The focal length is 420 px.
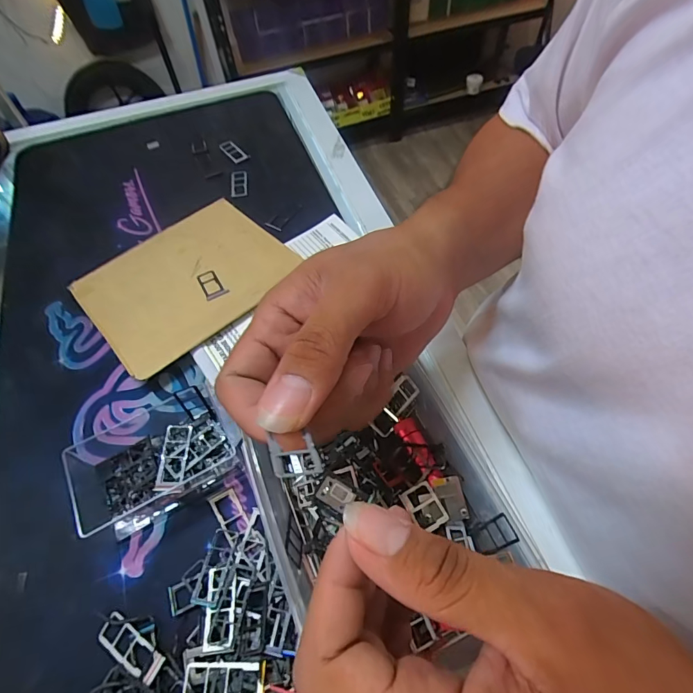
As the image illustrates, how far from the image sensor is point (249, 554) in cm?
23.7

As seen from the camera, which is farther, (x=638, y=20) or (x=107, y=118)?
(x=107, y=118)

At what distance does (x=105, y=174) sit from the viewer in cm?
45.5

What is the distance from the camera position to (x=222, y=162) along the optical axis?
1.491 ft

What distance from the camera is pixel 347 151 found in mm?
452

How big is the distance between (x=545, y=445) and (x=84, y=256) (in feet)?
1.355

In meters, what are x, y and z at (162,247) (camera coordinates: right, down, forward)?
(-0.170, -0.092, 0.384)

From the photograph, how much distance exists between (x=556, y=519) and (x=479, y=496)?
4.8 cm

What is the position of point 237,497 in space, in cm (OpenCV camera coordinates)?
(-6.8, 9.4, 25.9)

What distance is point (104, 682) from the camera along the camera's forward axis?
0.209 m

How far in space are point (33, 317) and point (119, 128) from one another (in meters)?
0.317

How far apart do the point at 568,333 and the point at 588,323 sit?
12 mm

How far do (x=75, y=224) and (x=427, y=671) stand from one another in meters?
0.476

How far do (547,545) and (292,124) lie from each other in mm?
522

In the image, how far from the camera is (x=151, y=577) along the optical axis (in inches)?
9.36

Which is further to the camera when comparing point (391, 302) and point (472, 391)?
point (472, 391)

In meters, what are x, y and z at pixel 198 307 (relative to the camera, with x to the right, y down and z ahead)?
(-0.117, -0.031, 0.330)

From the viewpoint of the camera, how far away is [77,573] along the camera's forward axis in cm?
24.2

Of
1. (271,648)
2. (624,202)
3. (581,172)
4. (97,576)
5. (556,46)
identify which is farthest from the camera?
(556,46)

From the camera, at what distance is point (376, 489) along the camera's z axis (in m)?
0.244

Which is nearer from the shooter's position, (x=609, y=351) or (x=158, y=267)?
(x=609, y=351)

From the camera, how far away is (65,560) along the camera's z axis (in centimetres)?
24.7

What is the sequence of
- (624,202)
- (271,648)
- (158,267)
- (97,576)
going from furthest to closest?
(158,267)
(97,576)
(271,648)
(624,202)
